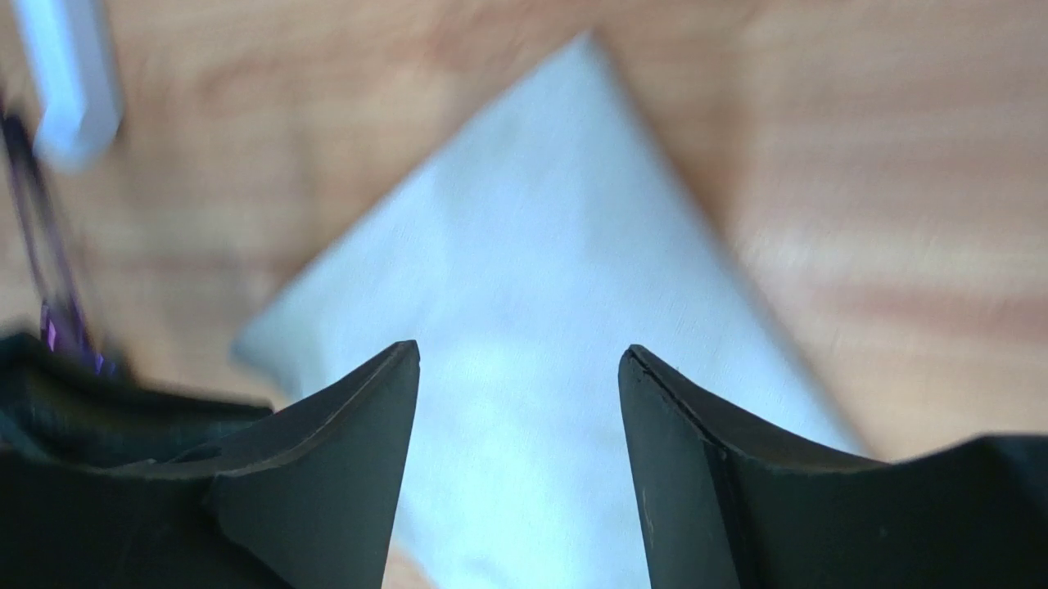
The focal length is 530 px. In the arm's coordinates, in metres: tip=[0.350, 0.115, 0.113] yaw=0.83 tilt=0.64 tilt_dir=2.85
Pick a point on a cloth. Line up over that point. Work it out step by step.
Cloth: pixel (541, 307)
Where the gripper would land: (588, 263)
Error right in the picture ≈ -0.022 m
Error up in the picture ≈ -0.024 m
Picture right, in the arm's axes = (cos(yaw), sin(yaw)) = (cos(0.83), sin(0.83)) = (0.675, 0.738)
Picture up, in the arm's axes = (-sin(yaw), cos(yaw)) = (-0.738, 0.675)
Move = error right × picture right + error up × picture up = -0.022 × (0.675, 0.738) + (-0.024) × (-0.738, 0.675) = (0.003, -0.032) m
Target = tip + move = (0.350, 0.115) + (0.003, -0.032) = (0.353, 0.083) m
Distance to move = √(0.003² + (-0.032)²) = 0.032 m
Already lined up (within 0.02 m)? 0.032 ≥ 0.02, so no
